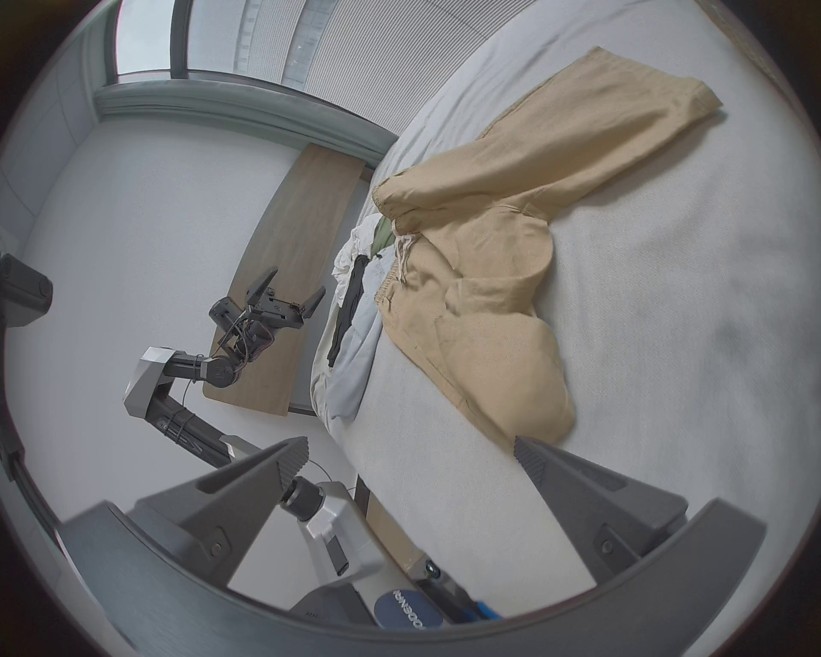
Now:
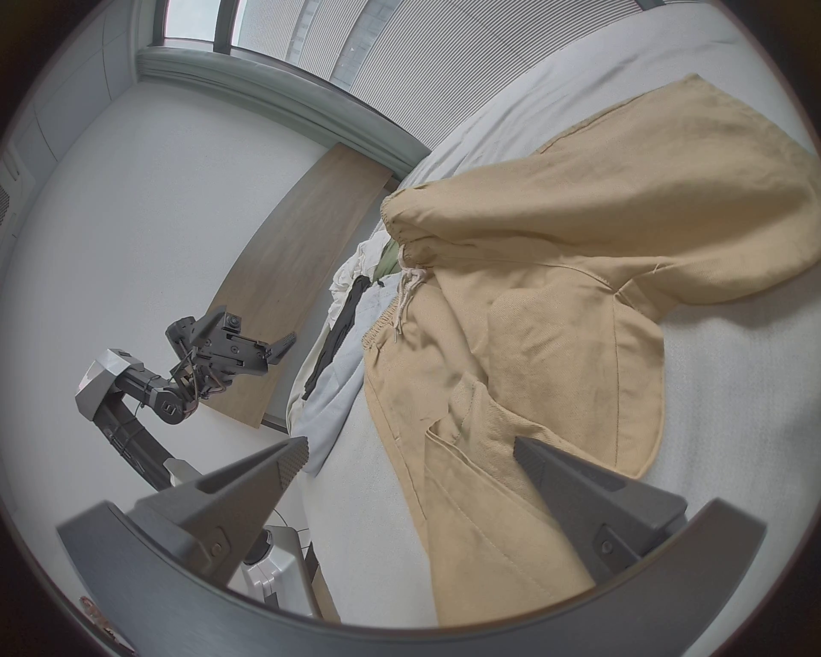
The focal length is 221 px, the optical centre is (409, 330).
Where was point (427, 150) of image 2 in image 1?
[394, 136]
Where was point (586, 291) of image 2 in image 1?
[503, 214]
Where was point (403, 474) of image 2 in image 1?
[426, 366]
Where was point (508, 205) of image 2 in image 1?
[459, 178]
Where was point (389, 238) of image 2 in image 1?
[379, 218]
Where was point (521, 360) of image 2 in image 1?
[474, 253]
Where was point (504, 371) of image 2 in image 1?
[468, 261]
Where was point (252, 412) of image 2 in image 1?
[277, 402]
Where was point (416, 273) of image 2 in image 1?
[408, 238]
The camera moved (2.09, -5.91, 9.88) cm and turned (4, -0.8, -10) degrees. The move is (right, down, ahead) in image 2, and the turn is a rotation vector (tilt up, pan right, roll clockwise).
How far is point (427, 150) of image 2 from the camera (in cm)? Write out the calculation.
Match in image 1: (394, 136)
Lens distortion: too large to triangulate
Depth by eye ≈ 100.3 cm
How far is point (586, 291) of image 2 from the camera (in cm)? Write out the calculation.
Match in image 1: (503, 214)
Lens distortion: too large to triangulate
Depth by eye ≈ 8.9 cm
